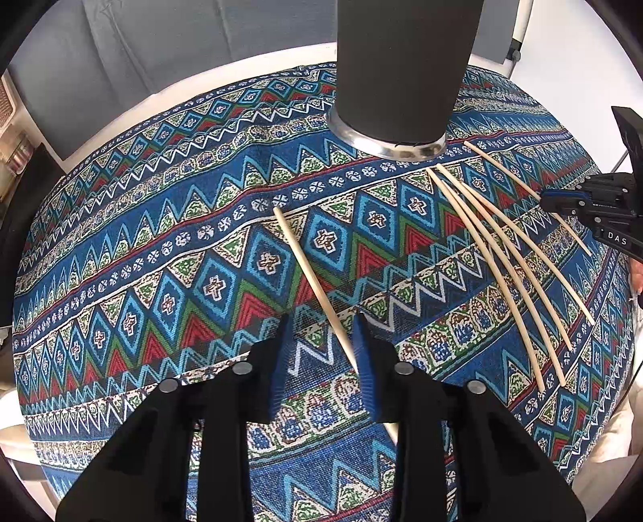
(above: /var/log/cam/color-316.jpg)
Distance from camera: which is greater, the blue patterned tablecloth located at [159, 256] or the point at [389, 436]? The blue patterned tablecloth located at [159, 256] sits farther back.
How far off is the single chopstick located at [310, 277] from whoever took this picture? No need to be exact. The depth is 14 cm.
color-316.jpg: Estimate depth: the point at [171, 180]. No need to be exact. Approximately 18 cm.
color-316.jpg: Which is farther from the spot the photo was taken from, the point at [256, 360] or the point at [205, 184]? Farther: the point at [205, 184]
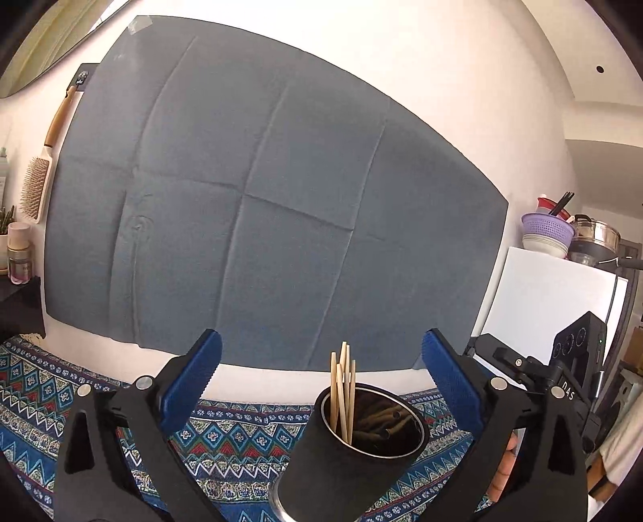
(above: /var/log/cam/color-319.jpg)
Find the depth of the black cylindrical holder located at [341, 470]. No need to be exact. 13 cm from the camera.
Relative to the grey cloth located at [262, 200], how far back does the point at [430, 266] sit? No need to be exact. Depth difference is 18 cm.
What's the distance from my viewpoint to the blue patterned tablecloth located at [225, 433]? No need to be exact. Looks like 26 cm.
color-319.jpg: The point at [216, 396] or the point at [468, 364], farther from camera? The farther one is the point at [216, 396].
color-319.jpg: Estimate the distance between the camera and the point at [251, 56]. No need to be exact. Roughly 31 cm from the viewpoint.
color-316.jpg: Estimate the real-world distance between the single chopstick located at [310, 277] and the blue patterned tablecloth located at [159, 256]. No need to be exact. About 11 cm, straight-line.
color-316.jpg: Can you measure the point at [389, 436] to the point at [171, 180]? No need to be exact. Around 25 cm, point to point.
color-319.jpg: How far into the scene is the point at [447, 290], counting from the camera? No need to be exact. Maybe 61 cm.
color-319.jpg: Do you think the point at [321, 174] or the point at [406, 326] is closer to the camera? Closer: the point at [321, 174]
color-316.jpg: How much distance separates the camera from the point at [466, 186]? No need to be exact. Roughly 17 cm from the viewpoint.
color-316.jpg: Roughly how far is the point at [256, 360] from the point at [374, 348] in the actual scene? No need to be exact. Estimated: 4 cm.
